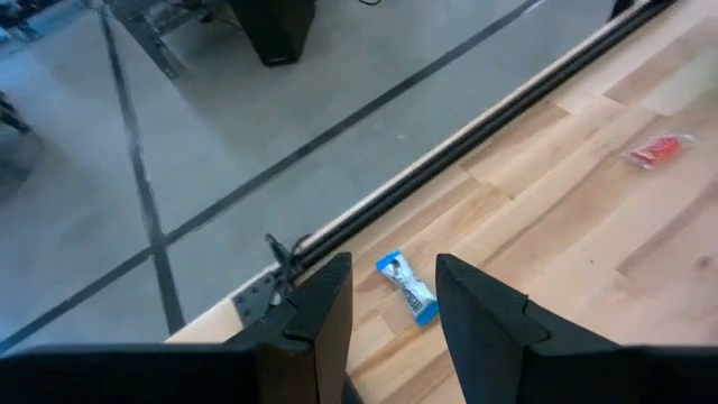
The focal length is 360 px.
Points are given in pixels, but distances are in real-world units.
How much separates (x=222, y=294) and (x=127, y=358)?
1612 mm

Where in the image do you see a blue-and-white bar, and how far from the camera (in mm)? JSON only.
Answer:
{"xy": [406, 287], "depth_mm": 415}

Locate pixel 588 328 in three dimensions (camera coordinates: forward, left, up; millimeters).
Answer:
(364, -229, -124)

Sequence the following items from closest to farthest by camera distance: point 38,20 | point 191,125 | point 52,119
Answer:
point 191,125 → point 52,119 → point 38,20

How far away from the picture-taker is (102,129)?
2496mm

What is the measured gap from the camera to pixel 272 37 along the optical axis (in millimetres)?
2176

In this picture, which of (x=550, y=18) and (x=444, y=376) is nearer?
(x=444, y=376)

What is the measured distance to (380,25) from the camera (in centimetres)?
231.1

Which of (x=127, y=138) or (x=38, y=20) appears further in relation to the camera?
(x=38, y=20)

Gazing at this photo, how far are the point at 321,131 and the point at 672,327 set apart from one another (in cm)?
171.8

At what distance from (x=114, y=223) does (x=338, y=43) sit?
5.518 feet

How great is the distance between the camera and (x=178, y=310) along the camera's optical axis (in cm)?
152.5

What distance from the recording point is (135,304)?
160.5cm

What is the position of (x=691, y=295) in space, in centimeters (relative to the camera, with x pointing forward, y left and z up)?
(35.5, -32.6, -8.9)

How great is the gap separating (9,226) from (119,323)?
1.305 metres

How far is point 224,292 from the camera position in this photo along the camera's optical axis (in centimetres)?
150.9

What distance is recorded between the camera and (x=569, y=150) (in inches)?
18.87

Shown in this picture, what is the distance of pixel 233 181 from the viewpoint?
1871 millimetres
